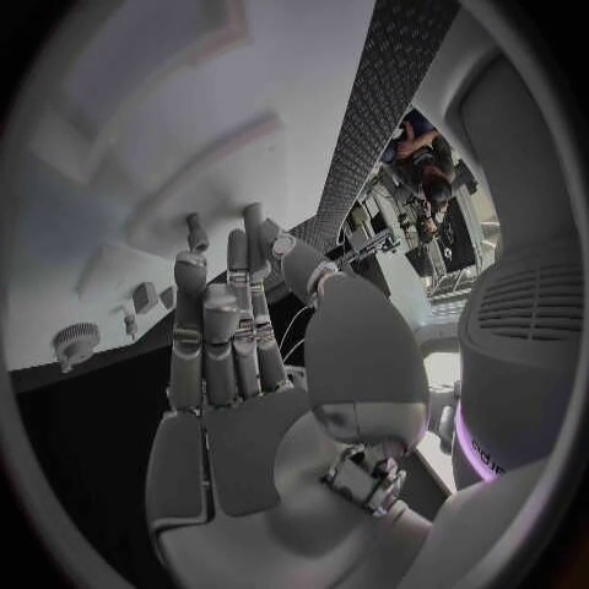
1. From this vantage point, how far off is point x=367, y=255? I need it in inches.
48.7 in from the camera.
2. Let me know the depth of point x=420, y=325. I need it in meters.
The depth is 3.028 m.
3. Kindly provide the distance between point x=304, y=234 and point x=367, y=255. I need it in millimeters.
Roughly 1125 mm in a straight line.
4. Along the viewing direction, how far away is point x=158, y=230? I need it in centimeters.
Its depth is about 8.3 cm.
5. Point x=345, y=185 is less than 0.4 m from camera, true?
Yes
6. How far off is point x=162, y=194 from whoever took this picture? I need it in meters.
I'd estimate 0.068 m.
